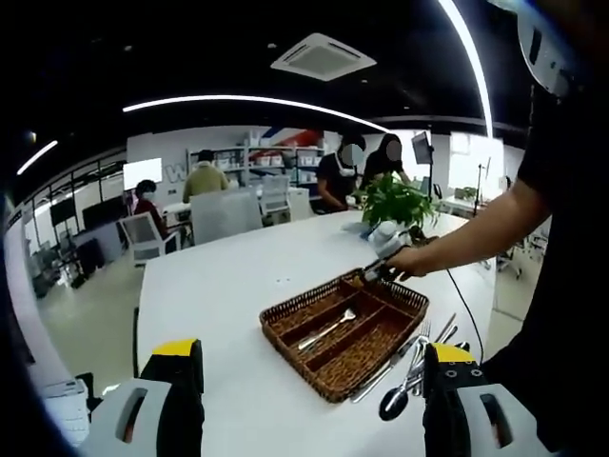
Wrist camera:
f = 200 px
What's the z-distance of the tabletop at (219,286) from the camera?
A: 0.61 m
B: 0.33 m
A
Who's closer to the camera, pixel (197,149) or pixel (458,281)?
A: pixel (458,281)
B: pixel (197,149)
A
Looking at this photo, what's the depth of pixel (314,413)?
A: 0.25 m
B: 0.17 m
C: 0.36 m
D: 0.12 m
A
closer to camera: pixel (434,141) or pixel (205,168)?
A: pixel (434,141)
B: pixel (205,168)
B
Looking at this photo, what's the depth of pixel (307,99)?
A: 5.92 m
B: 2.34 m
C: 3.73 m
C
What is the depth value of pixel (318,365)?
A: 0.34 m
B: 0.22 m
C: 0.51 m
A
